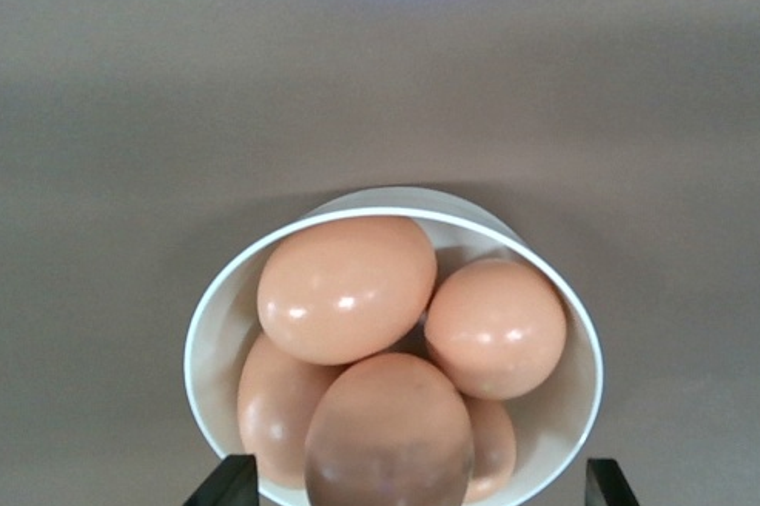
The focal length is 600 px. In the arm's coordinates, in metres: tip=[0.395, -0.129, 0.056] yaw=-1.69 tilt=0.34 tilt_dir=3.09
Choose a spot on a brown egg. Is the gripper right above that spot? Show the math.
Brown egg: pixel (344, 289)
Where the gripper would land: (426, 474)
Error right in the image ≈ -0.020 m
Error up in the image ≈ 0.050 m
Image right, in the arm's axes = (cos(yaw), sin(yaw)) = (cos(-1.69), sin(-1.69)) = (-0.119, -0.993)
Image up, in the arm's axes = (-sin(yaw), cos(yaw)) = (0.993, -0.119)
Move = error right × image right + error up × image up = -0.020 × (-0.119, -0.993) + 0.050 × (0.993, -0.119) = (0.052, 0.014) m
Target = tip + move = (0.395, -0.129) + (0.052, 0.014) = (0.447, -0.115) m
Length of the move = √(0.052² + 0.014²) = 0.054 m
Lined up (within 0.02 m)? 0.054 ≥ 0.02, so no
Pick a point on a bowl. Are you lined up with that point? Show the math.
Bowl: pixel (552, 417)
Where the gripper would land: (426, 474)
Error right in the image ≈ 0.039 m
Error up in the image ≈ -0.005 m (measured in the arm's xy plane; from this camera angle, the point appears above the landing spot)
Image right, in the arm's axes = (cos(yaw), sin(yaw)) = (cos(-1.69), sin(-1.69)) = (-0.119, -0.993)
Image up, in the arm's axes = (-sin(yaw), cos(yaw)) = (0.993, -0.119)
Move = error right × image right + error up × image up = 0.039 × (-0.119, -0.993) + (-0.005) × (0.993, -0.119) = (-0.010, -0.038) m
Target = tip + move = (0.395, -0.129) + (-0.010, -0.038) = (0.385, -0.167) m
Length of the move = √((-0.010)² + (-0.038)²) = 0.039 m
Lined up (within 0.02 m)? 0.039 ≥ 0.02, so no
